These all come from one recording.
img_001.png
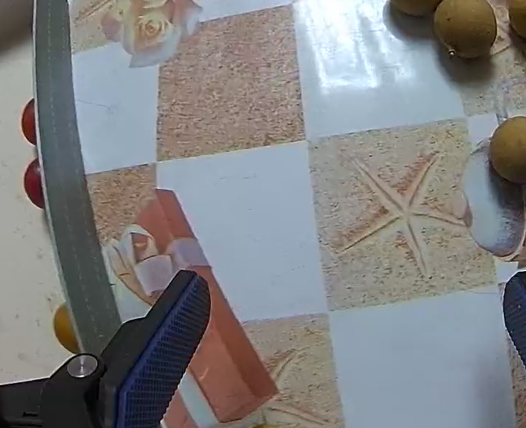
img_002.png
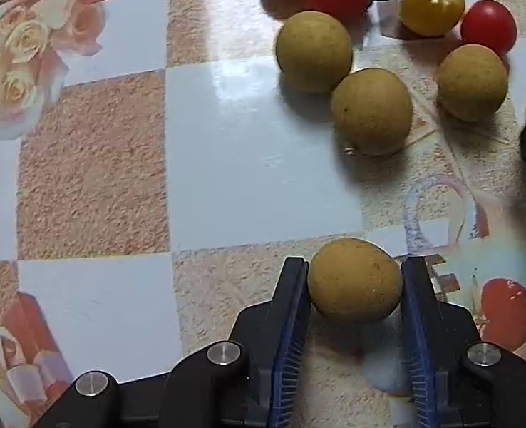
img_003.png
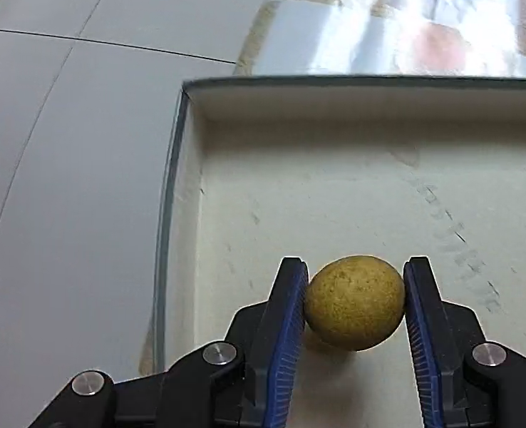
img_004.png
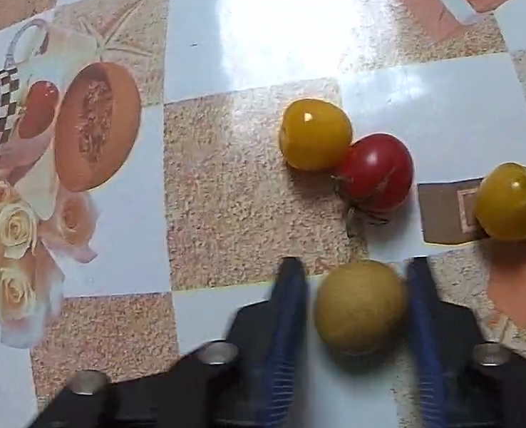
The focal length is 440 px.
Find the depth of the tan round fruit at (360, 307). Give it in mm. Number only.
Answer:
108
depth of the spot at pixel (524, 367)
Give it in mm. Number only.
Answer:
69
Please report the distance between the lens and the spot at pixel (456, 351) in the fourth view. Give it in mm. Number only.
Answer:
81
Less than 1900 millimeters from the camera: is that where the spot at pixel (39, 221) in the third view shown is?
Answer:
yes
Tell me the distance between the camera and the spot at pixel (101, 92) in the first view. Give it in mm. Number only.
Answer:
199
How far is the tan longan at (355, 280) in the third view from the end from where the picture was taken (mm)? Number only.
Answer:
108
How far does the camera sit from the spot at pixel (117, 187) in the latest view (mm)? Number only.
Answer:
153
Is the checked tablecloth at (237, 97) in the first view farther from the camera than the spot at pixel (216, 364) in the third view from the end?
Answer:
yes
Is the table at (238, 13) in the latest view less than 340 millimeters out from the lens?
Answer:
yes
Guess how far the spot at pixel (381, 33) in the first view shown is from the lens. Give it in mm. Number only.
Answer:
171
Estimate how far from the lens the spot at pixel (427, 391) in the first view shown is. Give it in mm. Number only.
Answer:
145
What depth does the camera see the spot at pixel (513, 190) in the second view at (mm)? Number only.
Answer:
136
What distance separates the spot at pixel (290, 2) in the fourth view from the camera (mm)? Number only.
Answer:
156
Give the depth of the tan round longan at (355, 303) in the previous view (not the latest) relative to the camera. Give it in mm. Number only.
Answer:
107
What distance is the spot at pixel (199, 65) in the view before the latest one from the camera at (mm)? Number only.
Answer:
902
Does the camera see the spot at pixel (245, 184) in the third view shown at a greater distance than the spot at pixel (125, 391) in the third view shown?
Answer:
yes
